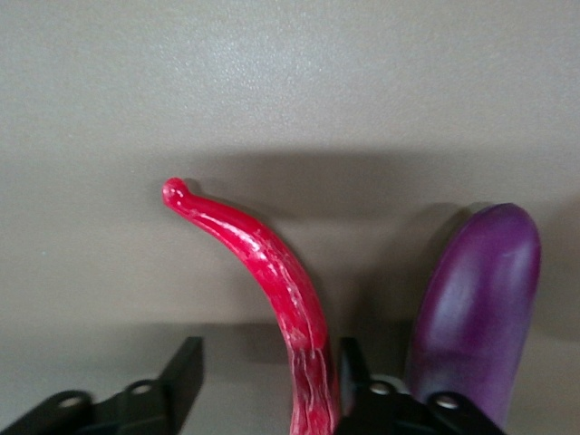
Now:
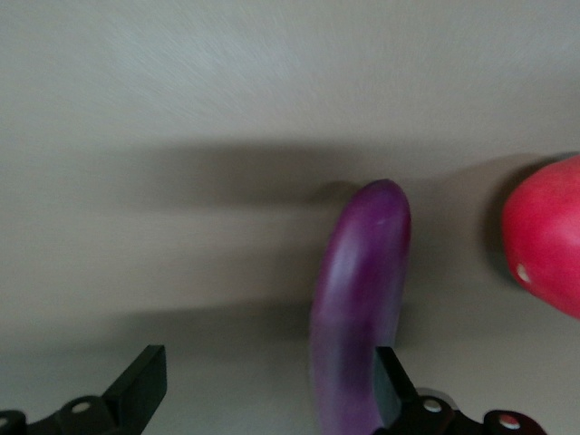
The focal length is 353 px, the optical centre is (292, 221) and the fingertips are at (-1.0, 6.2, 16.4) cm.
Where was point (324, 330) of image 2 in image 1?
[430, 373]
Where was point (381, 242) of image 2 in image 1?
[507, 278]
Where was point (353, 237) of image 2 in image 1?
[470, 270]
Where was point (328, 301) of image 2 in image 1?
[435, 340]
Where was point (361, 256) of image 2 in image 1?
[479, 292]
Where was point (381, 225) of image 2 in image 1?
[506, 258]
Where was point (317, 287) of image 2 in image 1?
[420, 323]
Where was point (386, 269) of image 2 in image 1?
[509, 309]
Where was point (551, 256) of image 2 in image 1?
out of view
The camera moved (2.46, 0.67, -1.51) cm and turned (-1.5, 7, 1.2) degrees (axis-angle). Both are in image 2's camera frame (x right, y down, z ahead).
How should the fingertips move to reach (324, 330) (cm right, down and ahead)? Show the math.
Same point in image 1: (430, 373)
Lens distortion: small
Without the rotation = (430, 373) rotated by (1.5, -7, -1.2) degrees = (384, 354)
Disparity in x = 384 - 324 = 60 px
Pixels from centre = 384 - 292 = 92 px
Depth = (focal length × move right - pixels from centre × move ahead) / disparity = (353 × 2.46 - 92 × (-1.51)) / 60 = (868.38 - (-138.92)) / 60 = 1007.3 / 60 = 16.8 cm
Right of the camera = (x - centre x) × depth / focal length = (324 - 292) × 16.8 / 353 = 1.5 cm
Down from the camera = (y - centre y) × depth / focal length = (330 - 221) × 16.8 / 353 = 5.2 cm
Offset = (right, down, depth) - fingertips = (1.5, 5.2, 16.8) - (-1.0, 6.2, 16.4) = (2.5, -1.0, 0.4) cm
Between the fingers? maybe
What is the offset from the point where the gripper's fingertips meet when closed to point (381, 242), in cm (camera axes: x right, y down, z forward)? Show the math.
Same point in image 1: (507, 278)
Lens distortion: small
Without the rotation = (507, 278) rotated by (1.5, -7, -1.2) degrees = (452, 262)
Disparity in x = 452 - 381 = 71 px
Pixels from centre = 452 - 292 = 160 px
Depth = (focal length × move right - pixels from centre × move ahead) / disparity = (353 × 2.46 - 160 × (-1.51)) / 71 = (868.38 - (-241.6)) / 71 = 1109.98 / 71 = 15.6 cm
Right of the camera = (x - centre x) × depth / focal length = (381 - 292) × 15.6 / 353 = 3.9 cm
Down from the camera = (y - centre y) × depth / focal length = (242 - 221) × 15.6 / 353 = 0.9 cm
Offset = (right, down, depth) - fingertips = (3.9, 0.9, 15.6) - (-1.0, 6.2, 16.4) = (4.9, -5.3, -0.8) cm
Between the fingers? no
